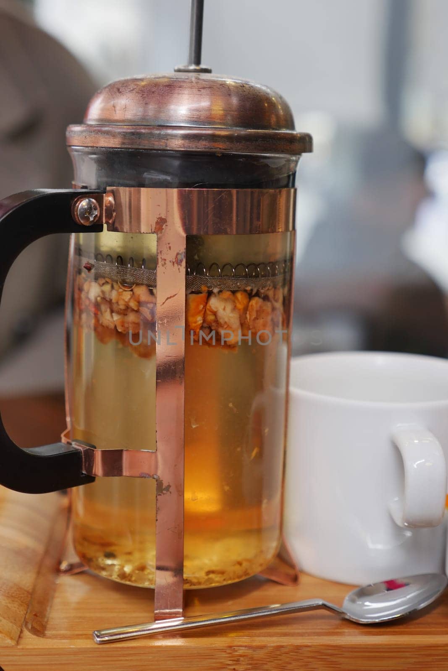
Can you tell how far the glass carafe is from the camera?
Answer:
42.5cm
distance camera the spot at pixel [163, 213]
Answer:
40.0cm
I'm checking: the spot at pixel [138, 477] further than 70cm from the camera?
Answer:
No
